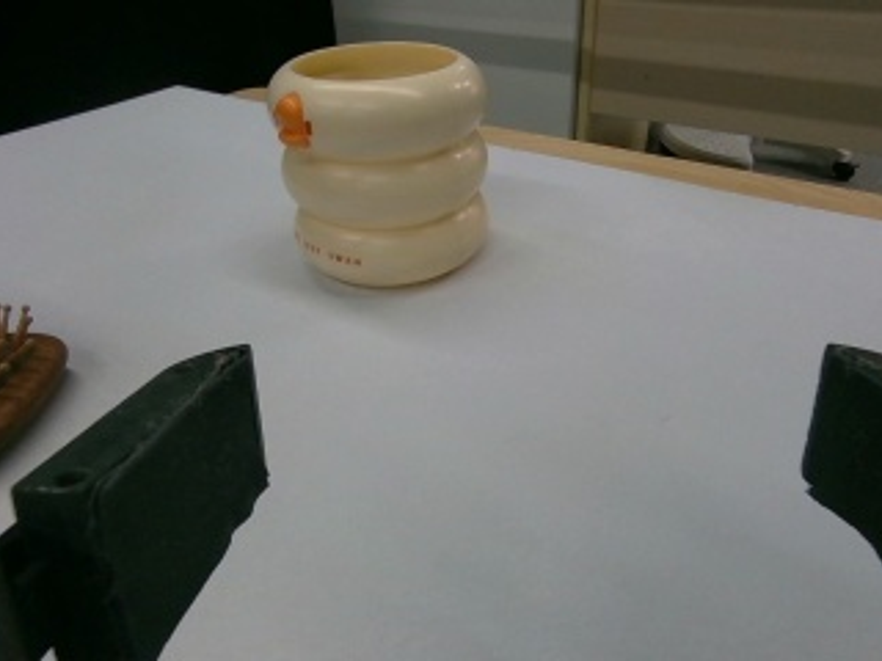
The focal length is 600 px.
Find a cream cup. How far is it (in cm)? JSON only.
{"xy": [381, 155], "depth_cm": 25.7}
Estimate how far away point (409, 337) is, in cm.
26.9
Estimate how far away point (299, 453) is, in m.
0.215
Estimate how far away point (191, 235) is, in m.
0.356
